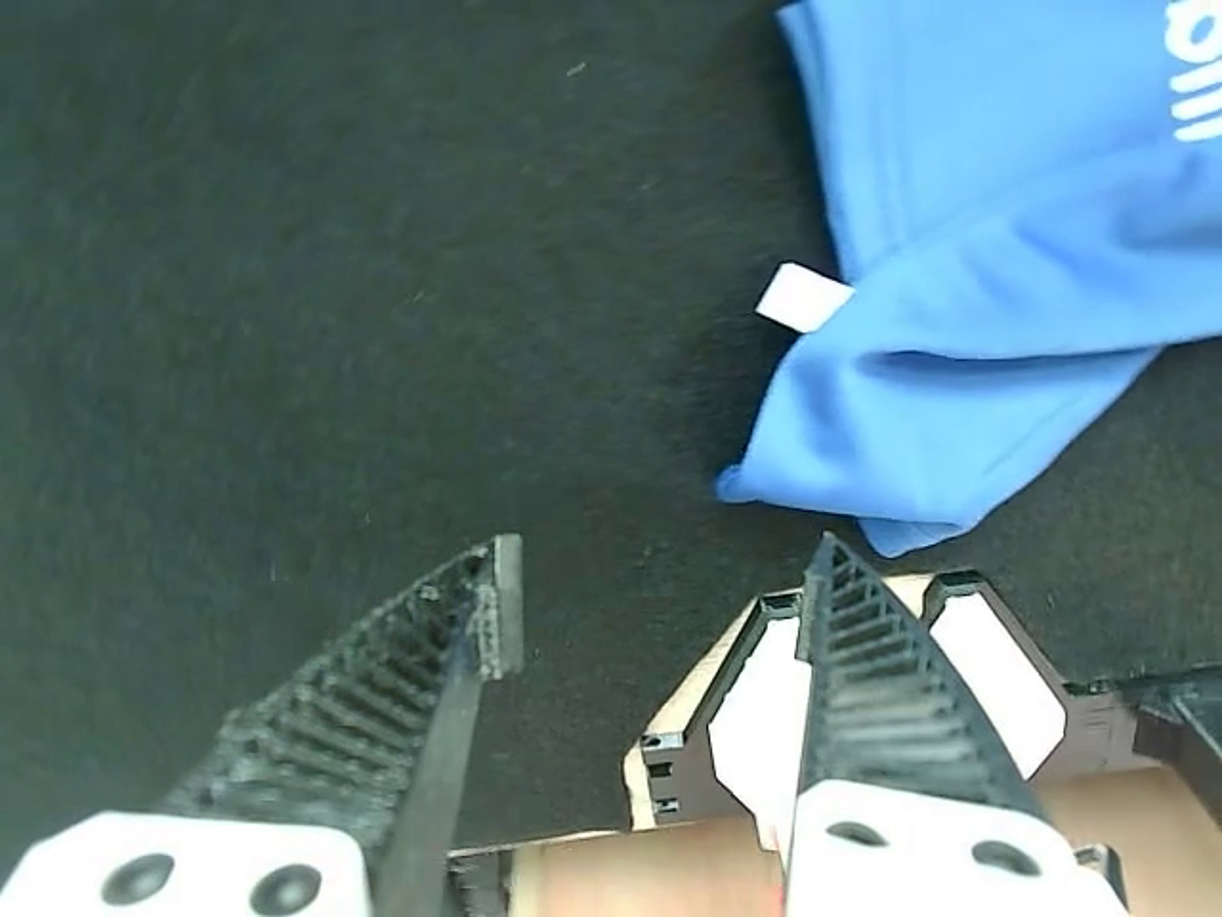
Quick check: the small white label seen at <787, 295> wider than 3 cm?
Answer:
no
